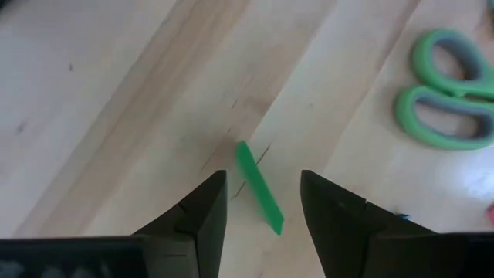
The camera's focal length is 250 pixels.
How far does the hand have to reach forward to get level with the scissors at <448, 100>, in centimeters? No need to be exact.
6 cm.
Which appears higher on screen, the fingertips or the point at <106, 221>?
The fingertips.
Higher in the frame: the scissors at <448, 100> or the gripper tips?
The scissors at <448, 100>.
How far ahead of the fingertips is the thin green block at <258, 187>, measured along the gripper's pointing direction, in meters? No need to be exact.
0.02 m.
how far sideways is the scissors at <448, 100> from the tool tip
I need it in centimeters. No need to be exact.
Right: 12 cm.
